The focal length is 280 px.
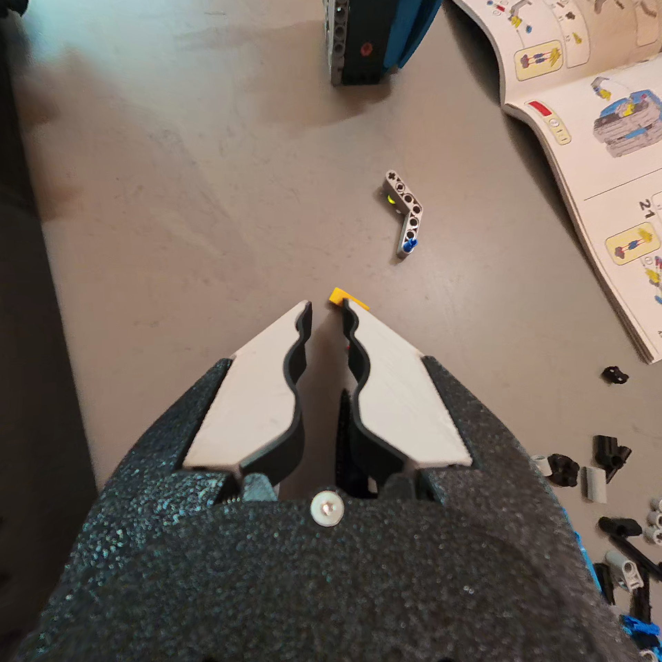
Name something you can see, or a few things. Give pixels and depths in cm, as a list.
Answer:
- grey bent beam [416,210]: 16.6 cm

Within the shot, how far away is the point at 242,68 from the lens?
0.600 feet

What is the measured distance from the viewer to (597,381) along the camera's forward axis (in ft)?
0.52

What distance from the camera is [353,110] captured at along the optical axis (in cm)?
18.2

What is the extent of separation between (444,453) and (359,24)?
217 millimetres

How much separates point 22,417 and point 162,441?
11.4 centimetres

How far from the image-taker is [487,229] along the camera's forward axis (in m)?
0.17

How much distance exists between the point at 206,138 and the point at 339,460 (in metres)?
0.21

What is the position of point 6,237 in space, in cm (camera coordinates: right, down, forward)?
(-16.4, -4.8, 14.1)

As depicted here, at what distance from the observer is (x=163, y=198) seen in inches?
6.50

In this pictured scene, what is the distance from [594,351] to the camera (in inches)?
6.40

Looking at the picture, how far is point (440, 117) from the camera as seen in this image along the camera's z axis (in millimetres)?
184

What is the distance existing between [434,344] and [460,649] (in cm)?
13.4

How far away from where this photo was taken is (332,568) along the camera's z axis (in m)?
0.04

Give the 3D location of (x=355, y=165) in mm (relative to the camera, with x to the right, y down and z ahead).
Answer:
(15, -105, 176)

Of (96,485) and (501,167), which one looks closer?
(96,485)

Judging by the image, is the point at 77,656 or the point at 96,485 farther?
the point at 96,485

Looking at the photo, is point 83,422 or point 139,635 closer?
point 139,635
